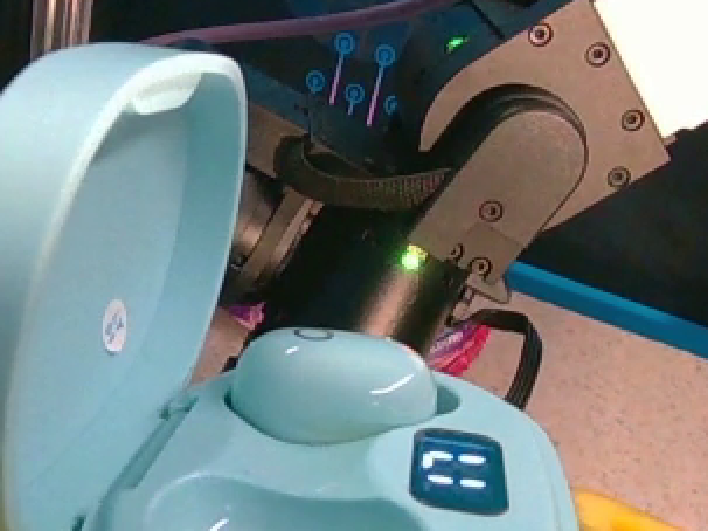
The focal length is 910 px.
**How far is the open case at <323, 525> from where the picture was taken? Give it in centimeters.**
7 cm.

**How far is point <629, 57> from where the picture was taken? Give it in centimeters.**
25 cm.

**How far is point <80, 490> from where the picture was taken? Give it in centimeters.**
7 cm.

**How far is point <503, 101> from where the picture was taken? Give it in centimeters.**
25 cm.

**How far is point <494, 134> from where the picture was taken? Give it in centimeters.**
24 cm.

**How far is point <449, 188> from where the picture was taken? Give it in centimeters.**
25 cm.

